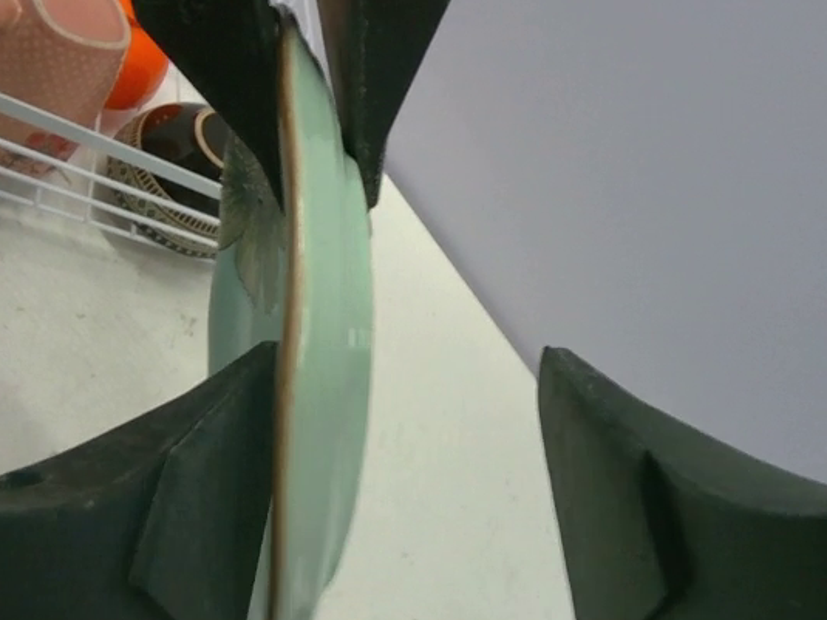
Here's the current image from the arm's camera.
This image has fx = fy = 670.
Question: How far is the plate at (314, 288) displaced sideways from the gripper fingers in centimetres?
Answer: left 1.5

Question: How far is it from the fingertips to the pink mug at (30, 48) in centimetres? Leave out the unit.
Answer: 27.8

